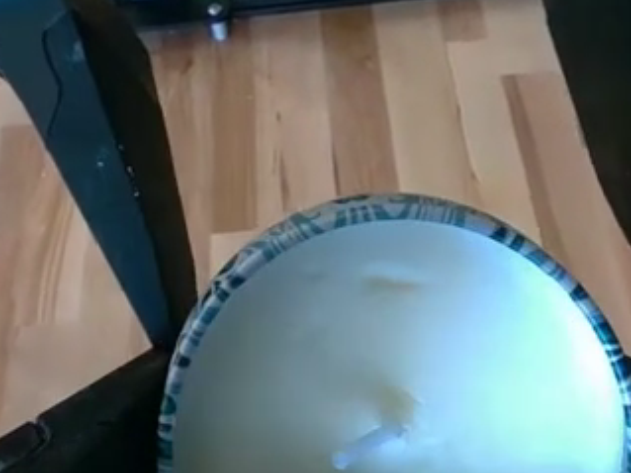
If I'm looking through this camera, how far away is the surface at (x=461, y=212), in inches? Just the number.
3.1
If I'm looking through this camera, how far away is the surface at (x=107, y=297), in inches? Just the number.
17.0
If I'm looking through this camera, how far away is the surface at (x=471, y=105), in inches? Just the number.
19.2
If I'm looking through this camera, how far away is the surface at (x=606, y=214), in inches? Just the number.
17.0
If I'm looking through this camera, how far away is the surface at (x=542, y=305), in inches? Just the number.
3.1
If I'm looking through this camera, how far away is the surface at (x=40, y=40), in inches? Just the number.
3.7
